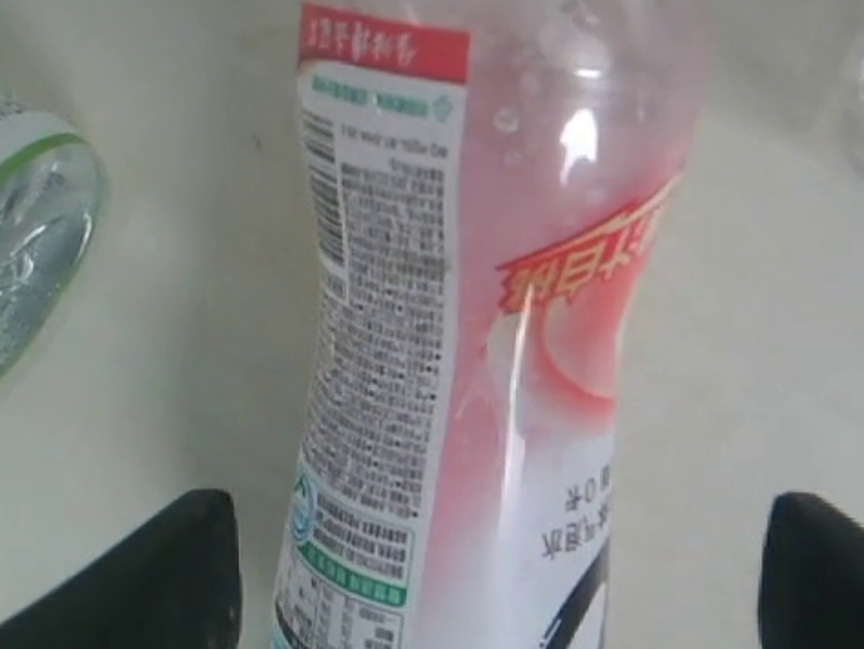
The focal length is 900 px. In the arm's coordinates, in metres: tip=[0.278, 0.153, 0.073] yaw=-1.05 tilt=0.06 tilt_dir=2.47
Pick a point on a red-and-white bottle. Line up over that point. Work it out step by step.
Red-and-white bottle: pixel (467, 363)
Going straight down, the gripper lands at: (515, 463)
Gap right in the picture ≈ -0.008 m
Gap up in the picture ≈ 0.017 m
Picture right, in the arm's axes = (cos(yaw), sin(yaw)) = (cos(-1.05), sin(-1.05)) = (0.498, -0.867)
Picture up, in the arm's axes = (-sin(yaw), cos(yaw)) = (0.867, 0.498)
Move = gap right · picture right + gap up · picture up = -0.008 · (0.498, -0.867) + 0.017 · (0.867, 0.498) = (0.011, 0.015) m
Goal = tip + move = (0.278, 0.153) + (0.011, 0.015) = (0.289, 0.168) m
Length of the move = √(0.011² + 0.015²) = 0.019 m
Lined up to begin with (within 0.02 m)? 0.019 < 0.02, so yes
